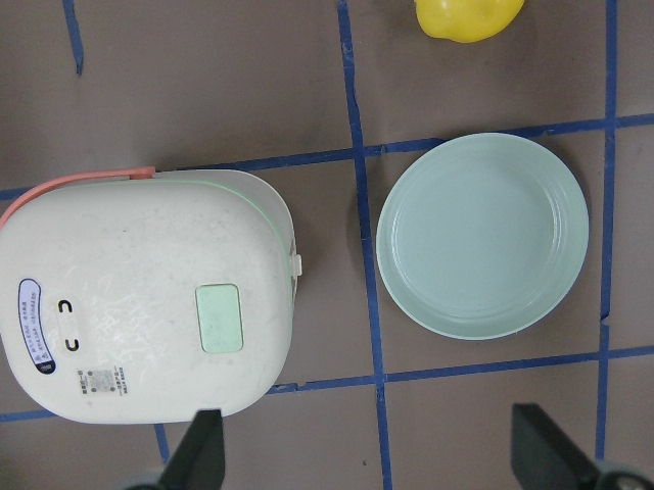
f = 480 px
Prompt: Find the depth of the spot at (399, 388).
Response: 0.512m

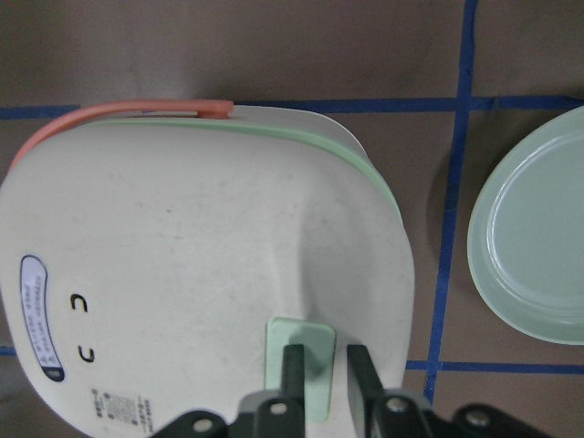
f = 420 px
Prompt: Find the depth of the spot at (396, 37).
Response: 0.309m

